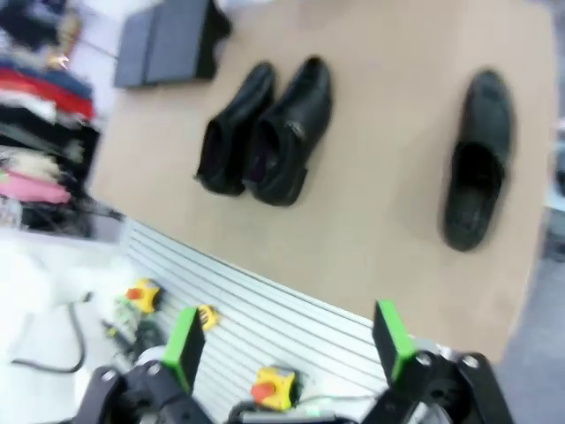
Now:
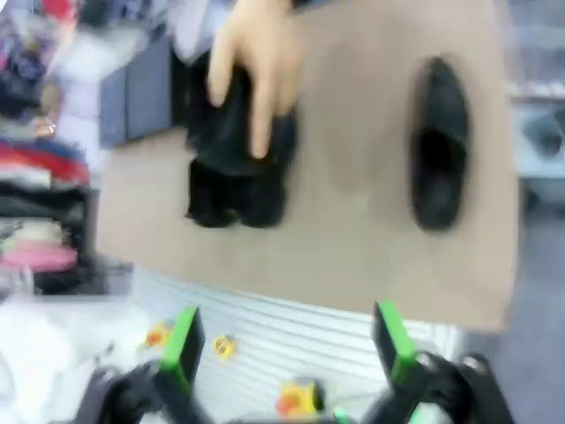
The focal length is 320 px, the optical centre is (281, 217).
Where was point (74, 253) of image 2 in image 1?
[66, 193]
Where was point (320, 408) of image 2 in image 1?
[295, 402]
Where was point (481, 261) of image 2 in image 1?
[494, 289]
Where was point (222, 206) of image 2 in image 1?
[235, 174]
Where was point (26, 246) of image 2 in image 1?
[16, 178]
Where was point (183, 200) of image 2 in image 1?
[193, 160]
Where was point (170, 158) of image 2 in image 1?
[186, 113]
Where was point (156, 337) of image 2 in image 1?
[138, 294]
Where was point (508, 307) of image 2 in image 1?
[510, 340]
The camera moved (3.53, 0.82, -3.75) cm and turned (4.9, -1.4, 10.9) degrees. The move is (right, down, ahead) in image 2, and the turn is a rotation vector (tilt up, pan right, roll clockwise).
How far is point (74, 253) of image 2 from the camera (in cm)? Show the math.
In image 1: (66, 193)
Lens distortion: too large to triangulate
Depth ≈ 170.3 cm
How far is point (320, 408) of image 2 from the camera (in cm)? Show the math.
In image 1: (295, 402)
Lens distortion: too large to triangulate
Depth ≈ 62.3 cm
